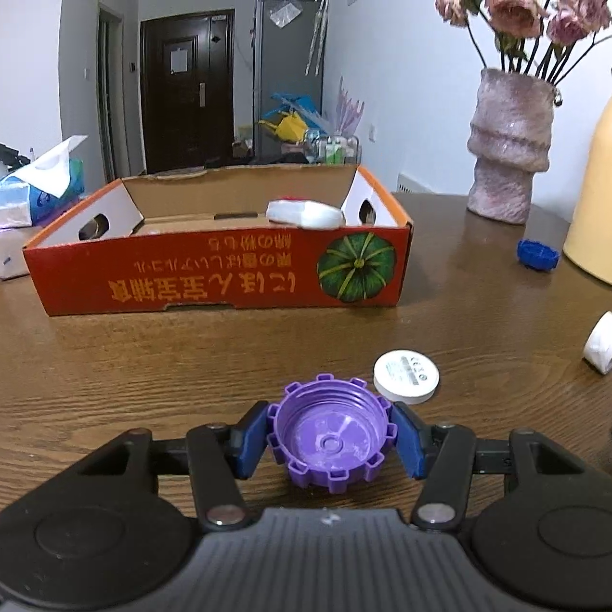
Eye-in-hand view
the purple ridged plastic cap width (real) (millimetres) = 47
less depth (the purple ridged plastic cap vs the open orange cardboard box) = purple ridged plastic cap
